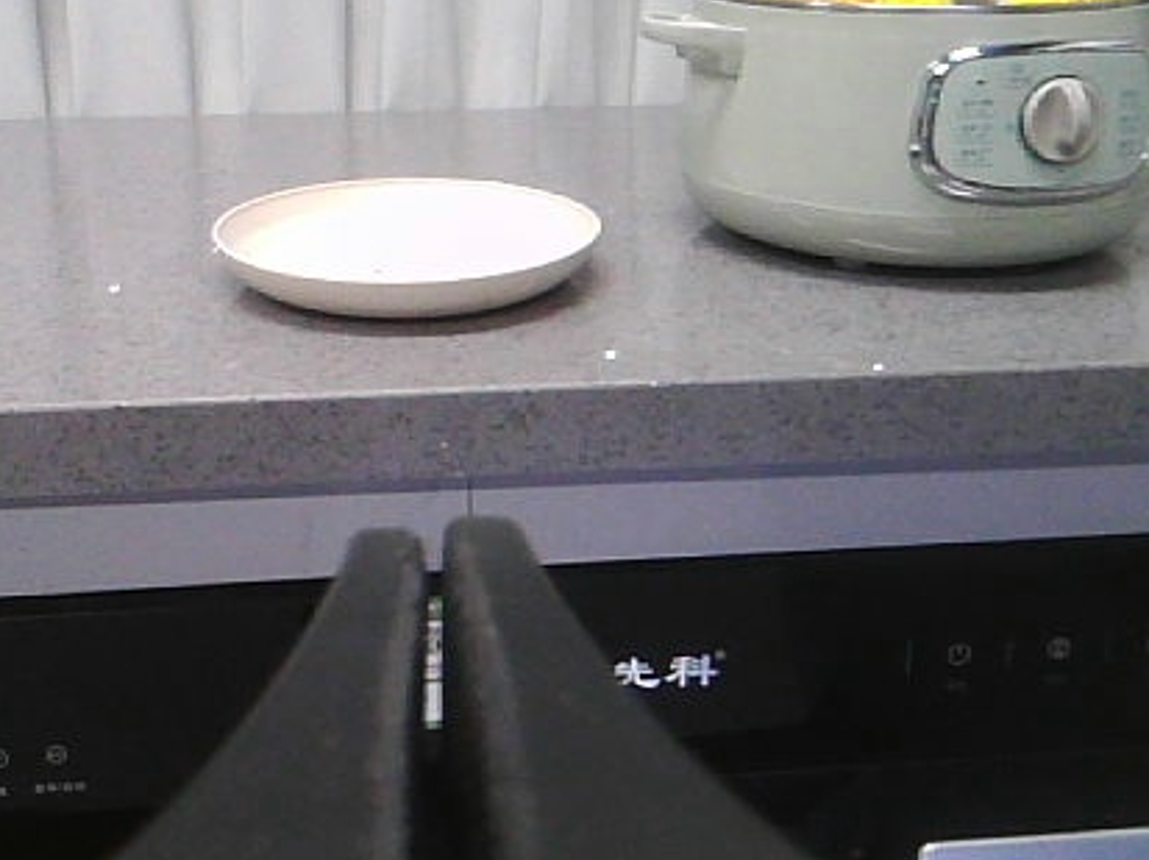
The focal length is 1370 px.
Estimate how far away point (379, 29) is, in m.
1.142
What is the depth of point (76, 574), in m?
0.566
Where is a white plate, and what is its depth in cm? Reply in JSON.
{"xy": [407, 246], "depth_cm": 72.4}
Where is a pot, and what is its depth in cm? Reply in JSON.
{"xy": [980, 132], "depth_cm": 62.8}
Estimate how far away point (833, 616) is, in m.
0.605
